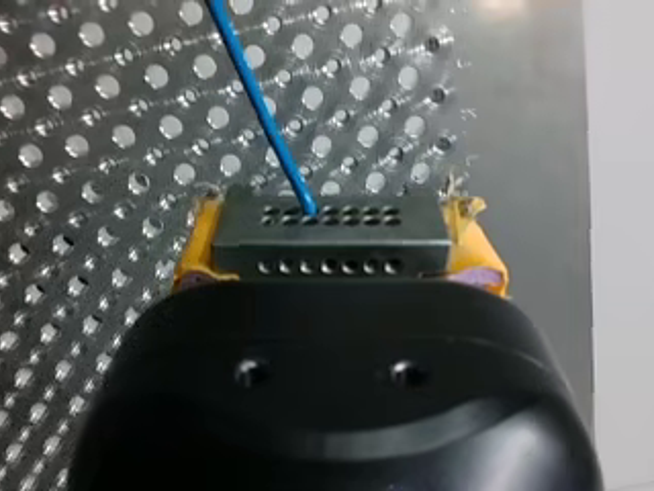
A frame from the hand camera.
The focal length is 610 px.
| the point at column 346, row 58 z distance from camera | 25.0 centimetres. |
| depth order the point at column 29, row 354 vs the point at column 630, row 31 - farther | The point at column 630, row 31. |
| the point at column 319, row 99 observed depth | 25.5 centimetres. |
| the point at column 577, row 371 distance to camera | 31.1 centimetres. |
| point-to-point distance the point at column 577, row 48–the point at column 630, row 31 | 38.0 centimetres. |
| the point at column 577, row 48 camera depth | 25.5 centimetres. |
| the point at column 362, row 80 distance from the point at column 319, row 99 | 1.9 centimetres. |
